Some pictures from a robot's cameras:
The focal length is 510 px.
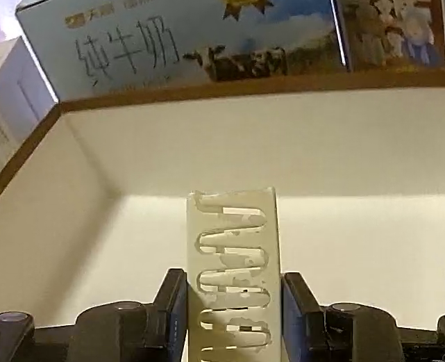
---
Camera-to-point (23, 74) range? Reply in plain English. Point (23, 74) sits about 57.6cm away.
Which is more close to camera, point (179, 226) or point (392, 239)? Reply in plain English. Point (392, 239), I think.
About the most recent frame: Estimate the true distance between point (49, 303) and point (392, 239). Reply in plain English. They're about 28.8cm apart.
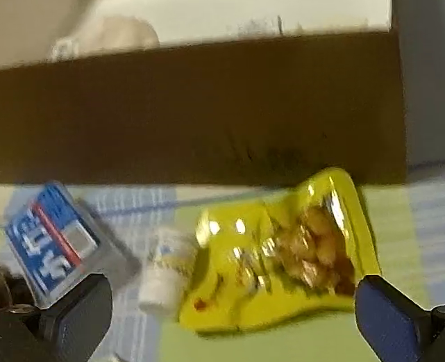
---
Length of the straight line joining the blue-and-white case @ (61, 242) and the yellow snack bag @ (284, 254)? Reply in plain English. Looks like 13.5cm.
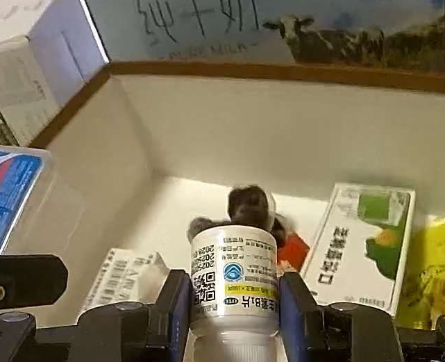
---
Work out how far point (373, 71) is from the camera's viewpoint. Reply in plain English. 28.5cm.
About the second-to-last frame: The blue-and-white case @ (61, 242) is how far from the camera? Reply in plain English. Roughly 30.7cm.
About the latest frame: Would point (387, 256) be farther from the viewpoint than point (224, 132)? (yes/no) no
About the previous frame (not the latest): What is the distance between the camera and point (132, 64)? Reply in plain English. 25.4cm from the camera.
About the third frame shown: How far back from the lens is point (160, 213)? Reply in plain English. Somewhere near 41.6cm.
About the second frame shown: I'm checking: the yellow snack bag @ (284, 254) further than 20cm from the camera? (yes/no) yes
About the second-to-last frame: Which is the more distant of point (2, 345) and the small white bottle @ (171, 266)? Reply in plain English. The more distant is the small white bottle @ (171, 266).
